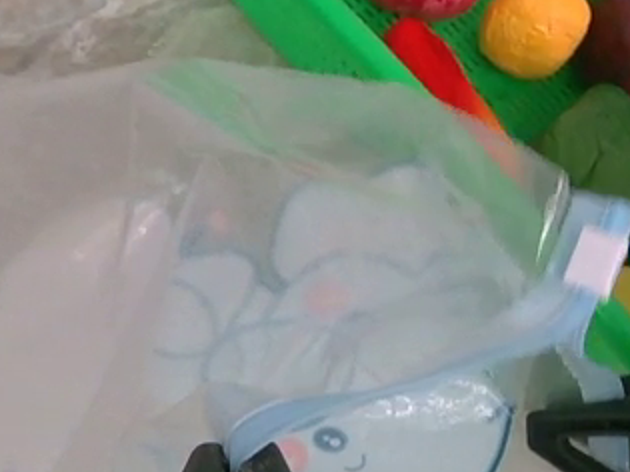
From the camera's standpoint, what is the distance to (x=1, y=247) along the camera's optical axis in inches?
12.92

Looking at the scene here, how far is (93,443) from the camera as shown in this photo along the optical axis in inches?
12.04

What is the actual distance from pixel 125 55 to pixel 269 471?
13.82 inches

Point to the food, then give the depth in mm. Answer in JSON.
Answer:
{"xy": [533, 23], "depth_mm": 421}

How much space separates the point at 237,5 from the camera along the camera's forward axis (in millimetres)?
432

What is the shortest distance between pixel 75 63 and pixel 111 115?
5.2 cm

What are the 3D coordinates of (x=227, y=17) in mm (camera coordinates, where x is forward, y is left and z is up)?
(428, 49, 121)

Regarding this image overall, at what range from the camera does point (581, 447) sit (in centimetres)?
29.7

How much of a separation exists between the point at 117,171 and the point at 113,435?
0.11 m

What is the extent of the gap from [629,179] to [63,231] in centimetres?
26.8

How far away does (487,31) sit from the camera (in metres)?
0.43

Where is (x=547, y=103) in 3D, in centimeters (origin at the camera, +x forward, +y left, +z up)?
(45.8, -13.0, 7.6)

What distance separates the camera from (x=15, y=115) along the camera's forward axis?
0.36 metres

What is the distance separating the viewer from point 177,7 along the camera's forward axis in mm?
420

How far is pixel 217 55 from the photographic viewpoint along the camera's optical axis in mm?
417

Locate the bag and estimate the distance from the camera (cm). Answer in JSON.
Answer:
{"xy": [89, 311], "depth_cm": 32.2}

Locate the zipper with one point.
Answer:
[429, 369]
